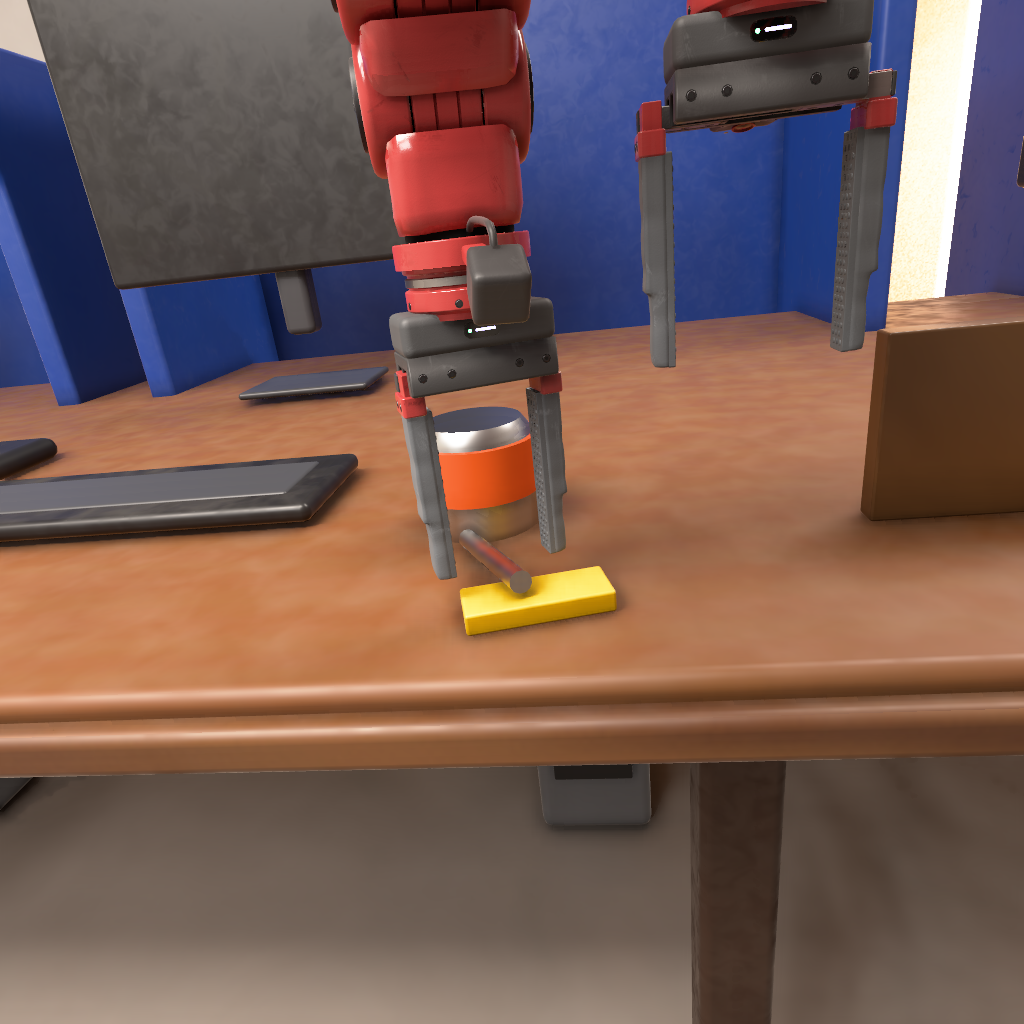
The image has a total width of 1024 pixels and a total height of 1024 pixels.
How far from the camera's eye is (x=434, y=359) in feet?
1.12

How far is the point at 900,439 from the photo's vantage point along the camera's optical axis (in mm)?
451

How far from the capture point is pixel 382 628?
0.41 m

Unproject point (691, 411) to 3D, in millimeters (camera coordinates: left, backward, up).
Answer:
(-212, -797, 118)

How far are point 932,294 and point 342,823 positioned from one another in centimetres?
270.8

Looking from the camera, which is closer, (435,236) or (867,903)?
(435,236)

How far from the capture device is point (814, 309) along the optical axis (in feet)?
4.44

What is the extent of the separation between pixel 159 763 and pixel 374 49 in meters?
0.36

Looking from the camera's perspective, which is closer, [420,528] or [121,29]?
[420,528]

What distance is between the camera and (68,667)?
40.7cm

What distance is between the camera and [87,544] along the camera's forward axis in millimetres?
599

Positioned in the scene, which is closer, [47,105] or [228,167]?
[228,167]

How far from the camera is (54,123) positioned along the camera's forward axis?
4.297 feet

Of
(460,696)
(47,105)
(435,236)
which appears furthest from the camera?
(47,105)

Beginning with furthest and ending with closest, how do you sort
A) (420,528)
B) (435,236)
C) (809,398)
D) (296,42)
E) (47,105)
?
(47,105) > (296,42) > (809,398) > (420,528) > (435,236)

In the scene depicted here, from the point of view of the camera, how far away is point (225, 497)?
605mm

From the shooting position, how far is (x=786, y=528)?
47.9cm

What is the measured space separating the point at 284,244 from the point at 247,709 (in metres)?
0.89

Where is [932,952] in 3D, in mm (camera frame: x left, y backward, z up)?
(-581, -934, -608)

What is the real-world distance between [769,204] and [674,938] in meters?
1.47

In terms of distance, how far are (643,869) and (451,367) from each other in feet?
3.38

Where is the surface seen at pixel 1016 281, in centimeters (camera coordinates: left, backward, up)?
(-100.5, -134.7, 45.9)

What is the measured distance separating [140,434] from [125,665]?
28.11 inches
